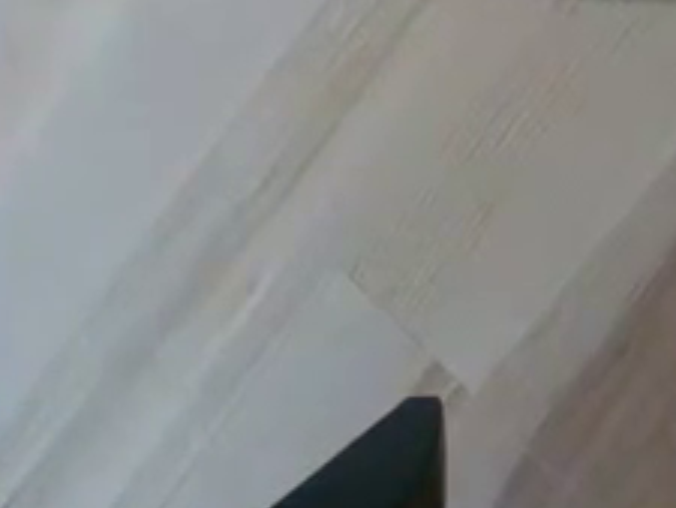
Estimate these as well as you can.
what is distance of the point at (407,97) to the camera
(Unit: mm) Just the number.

211

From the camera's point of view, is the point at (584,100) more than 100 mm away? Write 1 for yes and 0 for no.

1

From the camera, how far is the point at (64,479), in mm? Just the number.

238

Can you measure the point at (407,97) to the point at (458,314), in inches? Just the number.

1.9

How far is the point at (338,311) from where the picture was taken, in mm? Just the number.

212

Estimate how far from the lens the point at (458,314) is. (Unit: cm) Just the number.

19.9

